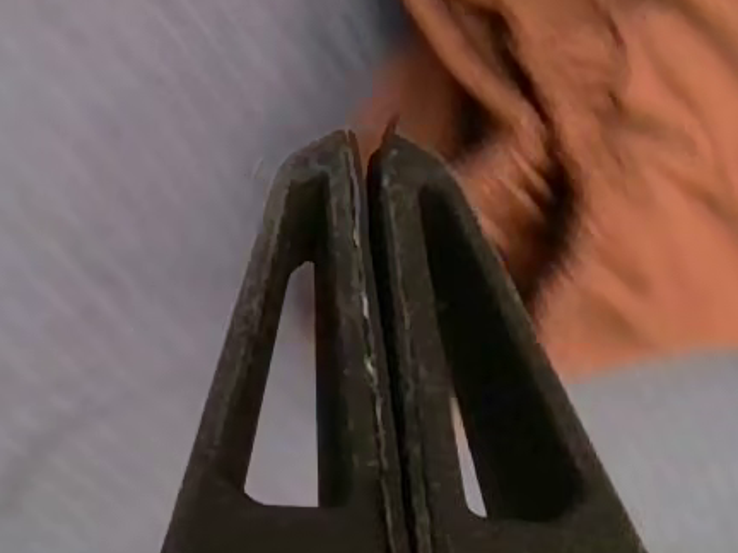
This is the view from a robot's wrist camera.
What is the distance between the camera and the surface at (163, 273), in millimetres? 285mm
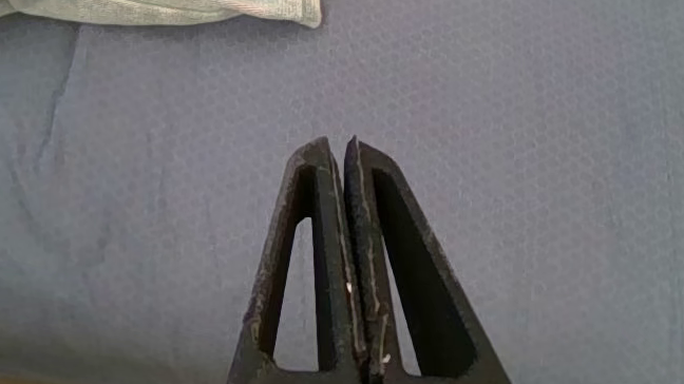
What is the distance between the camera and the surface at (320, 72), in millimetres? 504mm
